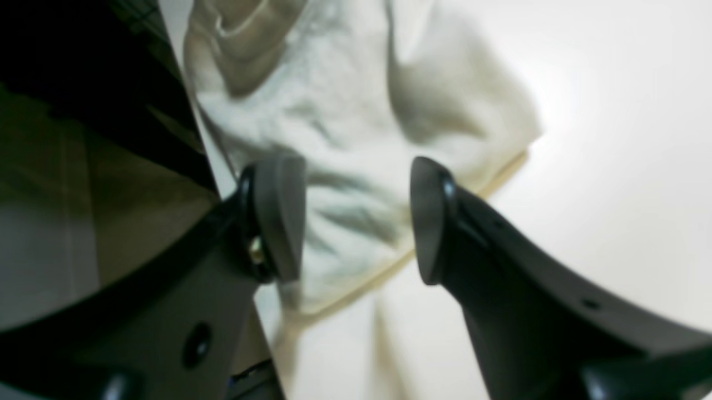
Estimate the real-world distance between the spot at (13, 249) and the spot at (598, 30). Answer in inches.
67.2 inches

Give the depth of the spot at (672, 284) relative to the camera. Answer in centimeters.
13.7 centimeters

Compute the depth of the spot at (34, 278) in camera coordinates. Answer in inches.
43.8 inches

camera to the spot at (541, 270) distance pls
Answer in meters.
0.060 meters

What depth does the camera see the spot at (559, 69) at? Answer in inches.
6.9 inches

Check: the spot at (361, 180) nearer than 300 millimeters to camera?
yes

